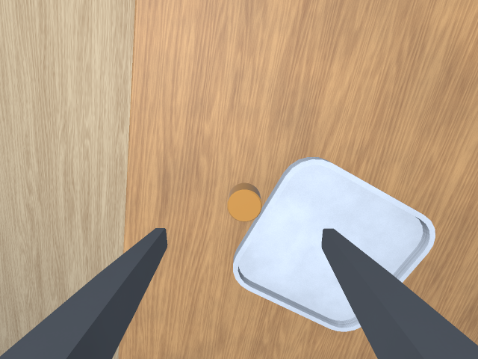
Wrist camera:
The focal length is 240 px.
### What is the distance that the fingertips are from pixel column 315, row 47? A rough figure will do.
6 inches

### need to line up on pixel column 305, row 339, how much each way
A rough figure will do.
right 3 inches; down 7 inches

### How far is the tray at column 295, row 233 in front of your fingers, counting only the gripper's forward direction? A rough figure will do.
3 inches

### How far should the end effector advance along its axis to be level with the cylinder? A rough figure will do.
2 inches

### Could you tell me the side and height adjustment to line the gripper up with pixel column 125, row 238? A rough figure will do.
left 5 inches; down 2 inches

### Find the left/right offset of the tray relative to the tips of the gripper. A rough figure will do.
right 2 inches

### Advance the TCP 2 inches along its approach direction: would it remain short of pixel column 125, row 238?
yes

